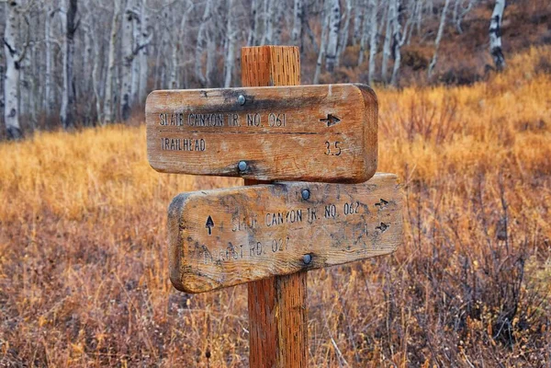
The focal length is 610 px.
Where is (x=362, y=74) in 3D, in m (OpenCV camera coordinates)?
(3.34, -4.22, 23.53)

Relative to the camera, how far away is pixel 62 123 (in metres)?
18.5

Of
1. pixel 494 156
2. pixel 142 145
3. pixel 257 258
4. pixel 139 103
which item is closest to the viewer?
pixel 257 258

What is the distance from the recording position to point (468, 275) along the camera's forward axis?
3324mm

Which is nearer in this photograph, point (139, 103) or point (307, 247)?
point (307, 247)

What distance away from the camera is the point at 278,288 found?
5.69 ft

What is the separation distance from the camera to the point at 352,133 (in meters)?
1.46

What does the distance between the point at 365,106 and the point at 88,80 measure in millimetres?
35785

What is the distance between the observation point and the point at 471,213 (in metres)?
4.29

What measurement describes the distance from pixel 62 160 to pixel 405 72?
17.9 m

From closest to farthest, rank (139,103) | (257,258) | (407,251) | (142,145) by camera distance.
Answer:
(257,258) → (407,251) → (142,145) → (139,103)

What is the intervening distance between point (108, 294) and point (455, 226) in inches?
87.0

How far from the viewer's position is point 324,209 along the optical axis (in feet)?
5.60

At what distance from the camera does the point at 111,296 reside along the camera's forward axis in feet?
11.7

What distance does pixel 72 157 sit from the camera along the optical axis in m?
8.75

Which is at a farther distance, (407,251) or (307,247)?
(407,251)

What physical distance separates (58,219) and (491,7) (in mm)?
30159

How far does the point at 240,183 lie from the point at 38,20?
841 inches

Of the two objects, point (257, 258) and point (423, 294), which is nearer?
point (257, 258)

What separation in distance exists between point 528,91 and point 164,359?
10.7 m

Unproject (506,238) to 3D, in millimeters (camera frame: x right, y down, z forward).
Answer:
(1170, 277, 3096)

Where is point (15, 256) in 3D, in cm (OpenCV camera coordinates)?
(-187, 52, 438)

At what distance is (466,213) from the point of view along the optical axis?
4.25 m
